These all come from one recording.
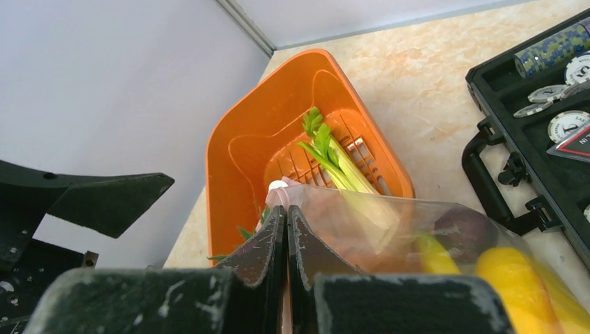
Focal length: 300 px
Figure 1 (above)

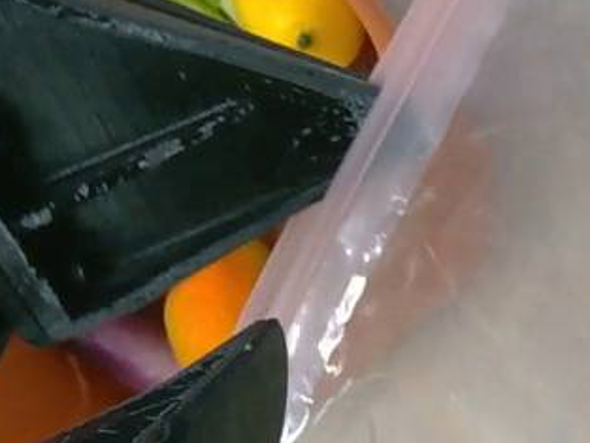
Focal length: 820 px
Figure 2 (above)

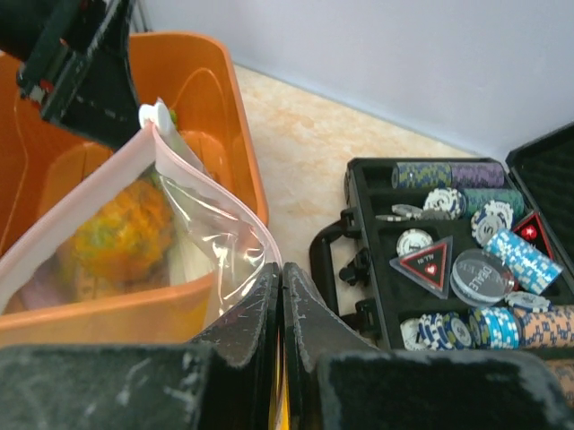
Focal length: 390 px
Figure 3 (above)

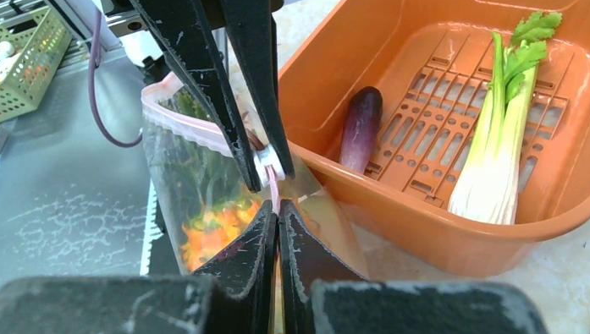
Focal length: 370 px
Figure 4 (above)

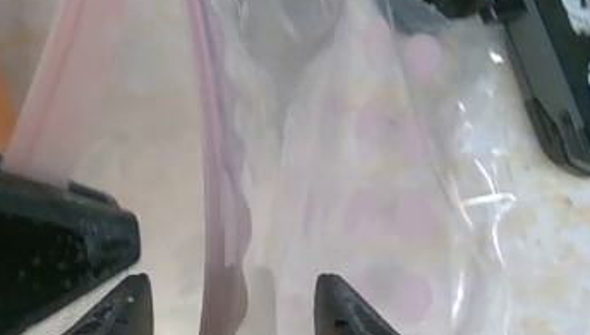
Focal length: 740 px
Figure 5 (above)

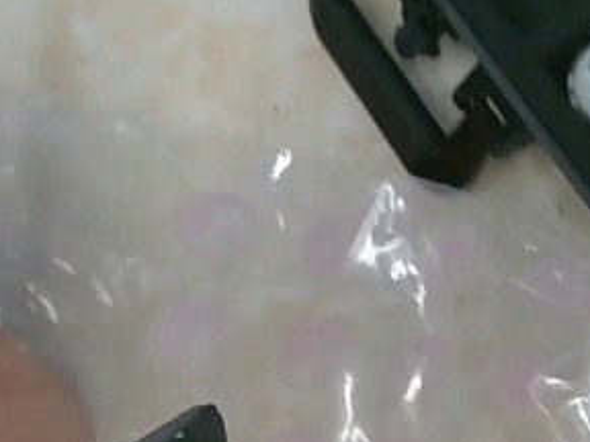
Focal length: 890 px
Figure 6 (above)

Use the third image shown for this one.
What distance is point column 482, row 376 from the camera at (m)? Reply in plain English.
Somewhere near 0.032 meters.
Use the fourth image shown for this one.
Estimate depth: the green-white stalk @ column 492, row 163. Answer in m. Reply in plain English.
The camera is 0.368 meters from the green-white stalk @ column 492, row 163.
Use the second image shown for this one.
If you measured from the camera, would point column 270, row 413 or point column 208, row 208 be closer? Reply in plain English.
Point column 270, row 413 sits closer.
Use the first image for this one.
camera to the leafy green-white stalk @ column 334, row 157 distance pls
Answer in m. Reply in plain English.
It's roughly 0.508 meters from the lens.
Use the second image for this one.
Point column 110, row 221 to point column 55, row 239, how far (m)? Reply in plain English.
Approximately 0.010 meters.
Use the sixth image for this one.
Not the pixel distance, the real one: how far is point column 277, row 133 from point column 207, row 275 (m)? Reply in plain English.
approx 0.079 meters
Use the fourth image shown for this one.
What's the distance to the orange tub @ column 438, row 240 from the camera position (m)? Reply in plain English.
Around 0.289 meters.
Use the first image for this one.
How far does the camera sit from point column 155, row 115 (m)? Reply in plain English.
That's 0.753 meters.
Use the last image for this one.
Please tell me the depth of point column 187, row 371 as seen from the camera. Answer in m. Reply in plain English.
Maybe 0.451 meters.
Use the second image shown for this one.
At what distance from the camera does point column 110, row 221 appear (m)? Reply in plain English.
Roughly 0.168 meters from the viewpoint.
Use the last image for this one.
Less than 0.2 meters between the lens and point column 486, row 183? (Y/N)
N
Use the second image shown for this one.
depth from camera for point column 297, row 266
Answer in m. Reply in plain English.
The camera is 0.179 meters from point column 297, row 266.
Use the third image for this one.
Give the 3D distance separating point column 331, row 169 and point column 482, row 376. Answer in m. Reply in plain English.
About 0.553 meters apart.
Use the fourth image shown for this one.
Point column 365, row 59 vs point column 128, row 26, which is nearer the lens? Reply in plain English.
Closer: point column 128, row 26
